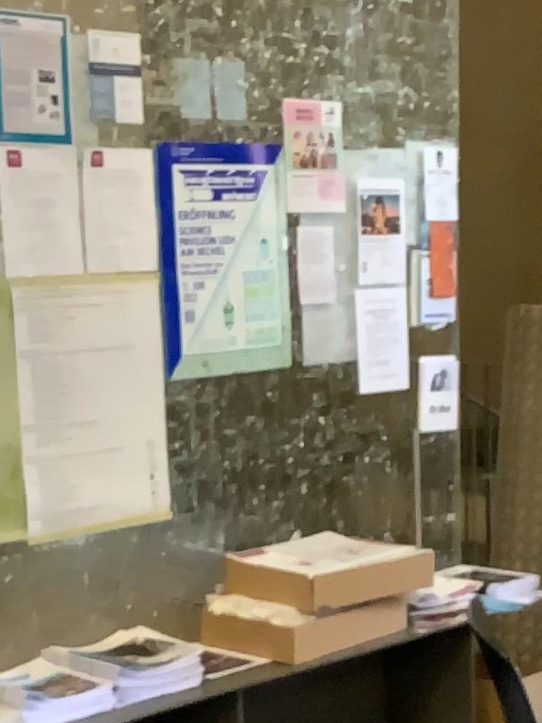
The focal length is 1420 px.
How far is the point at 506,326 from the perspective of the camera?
4.81m

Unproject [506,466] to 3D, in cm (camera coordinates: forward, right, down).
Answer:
(480, 80, 36)

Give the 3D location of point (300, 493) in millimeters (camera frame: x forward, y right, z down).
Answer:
(3999, 84, 372)

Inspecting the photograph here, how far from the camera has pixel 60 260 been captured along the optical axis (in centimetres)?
340

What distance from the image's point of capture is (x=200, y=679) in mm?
3324

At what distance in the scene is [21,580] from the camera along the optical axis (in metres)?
3.40

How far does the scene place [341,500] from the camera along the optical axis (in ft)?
13.5

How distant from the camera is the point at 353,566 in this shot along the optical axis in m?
3.70

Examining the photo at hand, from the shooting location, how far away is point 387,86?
4132 millimetres

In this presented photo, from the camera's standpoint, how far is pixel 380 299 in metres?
4.17

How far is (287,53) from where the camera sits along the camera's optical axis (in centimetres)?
389
